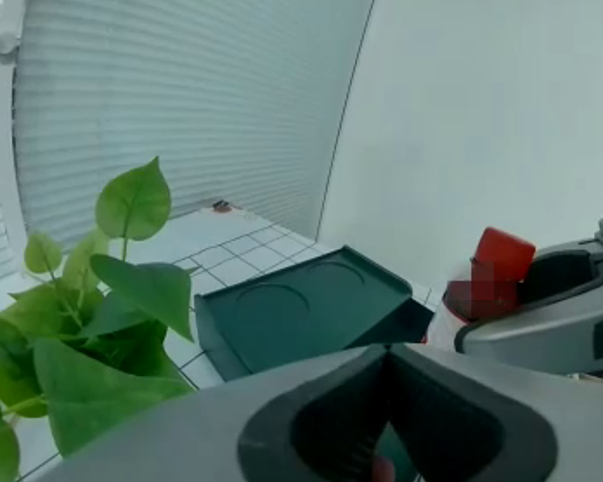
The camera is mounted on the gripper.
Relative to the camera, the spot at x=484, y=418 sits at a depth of 5 cm.
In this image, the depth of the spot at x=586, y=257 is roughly 10 cm.
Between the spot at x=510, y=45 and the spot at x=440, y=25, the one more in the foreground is the spot at x=510, y=45.
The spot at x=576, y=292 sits 8 cm from the camera.
